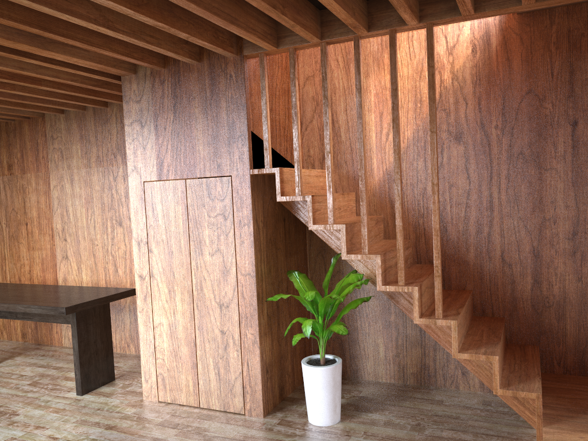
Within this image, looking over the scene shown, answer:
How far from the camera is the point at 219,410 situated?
3412mm

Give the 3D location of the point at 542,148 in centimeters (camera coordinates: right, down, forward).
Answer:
(153, -48, 324)

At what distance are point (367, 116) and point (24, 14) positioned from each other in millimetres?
2207

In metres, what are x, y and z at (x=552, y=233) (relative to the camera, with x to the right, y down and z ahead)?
(1.60, 0.06, 3.26)

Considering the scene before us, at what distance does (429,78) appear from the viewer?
273cm

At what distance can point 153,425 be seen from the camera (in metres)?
3.24

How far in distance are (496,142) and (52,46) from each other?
2773 millimetres

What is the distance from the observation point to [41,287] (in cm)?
442

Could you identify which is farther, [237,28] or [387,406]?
[387,406]

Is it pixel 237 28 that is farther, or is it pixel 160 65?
pixel 160 65

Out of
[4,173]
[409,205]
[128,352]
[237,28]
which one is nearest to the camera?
[237,28]

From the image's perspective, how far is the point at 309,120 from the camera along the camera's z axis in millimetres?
3879

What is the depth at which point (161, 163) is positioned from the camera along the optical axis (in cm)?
345

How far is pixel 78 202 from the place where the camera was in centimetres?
491

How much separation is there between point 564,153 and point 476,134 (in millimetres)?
549

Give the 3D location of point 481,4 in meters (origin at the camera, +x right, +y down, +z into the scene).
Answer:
(0.90, -1.10, 2.56)

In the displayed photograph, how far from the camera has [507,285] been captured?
339 centimetres

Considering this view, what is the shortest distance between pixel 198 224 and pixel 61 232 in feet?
7.80

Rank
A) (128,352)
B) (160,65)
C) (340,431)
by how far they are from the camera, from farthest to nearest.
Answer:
(128,352) → (160,65) → (340,431)

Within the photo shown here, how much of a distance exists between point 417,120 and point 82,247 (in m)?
3.37

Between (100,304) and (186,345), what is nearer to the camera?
(186,345)

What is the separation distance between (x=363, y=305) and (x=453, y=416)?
1001 mm

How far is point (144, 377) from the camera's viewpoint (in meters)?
3.65
